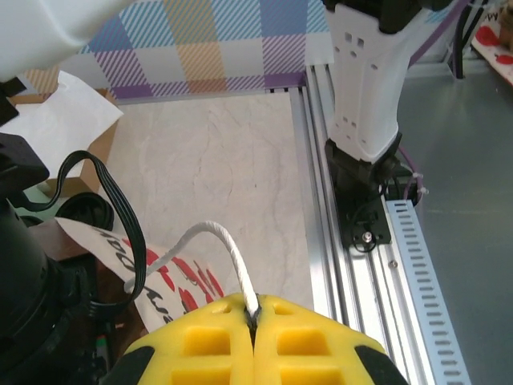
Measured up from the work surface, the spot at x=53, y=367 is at 29.9 centimetres.
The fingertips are 34.9 centimetres off the work surface.
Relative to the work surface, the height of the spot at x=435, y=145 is 0.0 centimetres.
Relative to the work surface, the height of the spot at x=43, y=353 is 31.2 centimetres.
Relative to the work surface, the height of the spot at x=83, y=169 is 5.3 centimetres.
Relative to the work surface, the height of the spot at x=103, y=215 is 2.4 centimetres.
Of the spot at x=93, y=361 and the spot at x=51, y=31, the spot at x=93, y=361 is lower.
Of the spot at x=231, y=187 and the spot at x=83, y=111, the spot at x=83, y=111 is higher.
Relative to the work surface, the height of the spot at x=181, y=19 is 12.5 centimetres.
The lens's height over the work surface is 44.6 centimetres.
